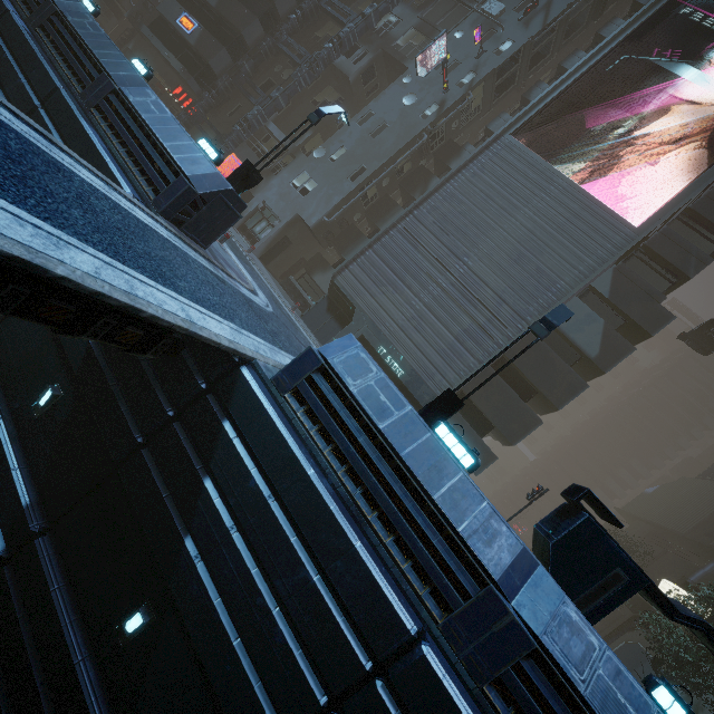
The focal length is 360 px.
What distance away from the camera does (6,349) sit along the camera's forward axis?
31.9ft

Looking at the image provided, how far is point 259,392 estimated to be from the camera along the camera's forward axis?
7.37m

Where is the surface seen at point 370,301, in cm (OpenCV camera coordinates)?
(75, -298, 1927)

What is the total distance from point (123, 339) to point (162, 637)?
5.78 meters

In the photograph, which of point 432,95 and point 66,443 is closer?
point 66,443

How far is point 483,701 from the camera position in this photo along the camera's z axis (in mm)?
5617

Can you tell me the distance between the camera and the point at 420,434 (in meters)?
7.23

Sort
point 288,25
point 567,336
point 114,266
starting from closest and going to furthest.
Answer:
point 114,266 < point 567,336 < point 288,25

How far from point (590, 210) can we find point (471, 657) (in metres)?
19.3

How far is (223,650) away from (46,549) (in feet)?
15.8

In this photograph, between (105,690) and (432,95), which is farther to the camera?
(432,95)

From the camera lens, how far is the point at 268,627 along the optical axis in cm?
625

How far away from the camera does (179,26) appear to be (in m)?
26.4

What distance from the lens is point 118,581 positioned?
738cm

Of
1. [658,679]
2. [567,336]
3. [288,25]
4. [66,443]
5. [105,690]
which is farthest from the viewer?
[288,25]

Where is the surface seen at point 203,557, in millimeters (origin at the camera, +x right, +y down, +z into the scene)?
(-3004, 3922, 6992)

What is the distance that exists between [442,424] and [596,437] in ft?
263

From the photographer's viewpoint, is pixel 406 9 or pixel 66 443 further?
pixel 406 9

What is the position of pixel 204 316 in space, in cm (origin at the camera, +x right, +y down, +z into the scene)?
(-304, -81, 712)

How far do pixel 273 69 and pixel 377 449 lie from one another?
3176 cm

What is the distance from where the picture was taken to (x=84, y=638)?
732 cm

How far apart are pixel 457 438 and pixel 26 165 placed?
898cm

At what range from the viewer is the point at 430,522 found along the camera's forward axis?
21.2ft
